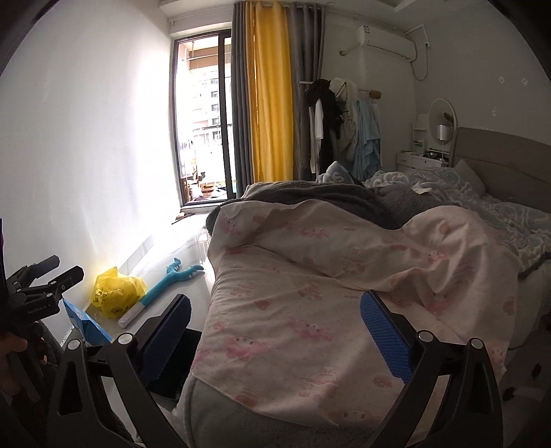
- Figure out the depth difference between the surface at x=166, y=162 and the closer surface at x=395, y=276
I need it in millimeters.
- The depth of the surface at x=166, y=162 minus the depth of the surface at x=395, y=276 comes out to 1645 mm.
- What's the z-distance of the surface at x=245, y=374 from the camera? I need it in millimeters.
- The surface at x=245, y=374 lies at roughly 239 mm from the camera.
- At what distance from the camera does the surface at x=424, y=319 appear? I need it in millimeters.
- In this image, the depth of the surface at x=424, y=319 is roughly 281 mm.
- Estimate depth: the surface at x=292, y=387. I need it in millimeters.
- The z-distance from the camera to the surface at x=292, y=387 is 218 mm.
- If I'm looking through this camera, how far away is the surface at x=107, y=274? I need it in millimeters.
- The distance from the camera to the surface at x=107, y=274 is 884 mm.
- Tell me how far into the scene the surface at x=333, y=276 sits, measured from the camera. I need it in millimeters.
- The photo places the surface at x=333, y=276 at a depth of 449 mm.
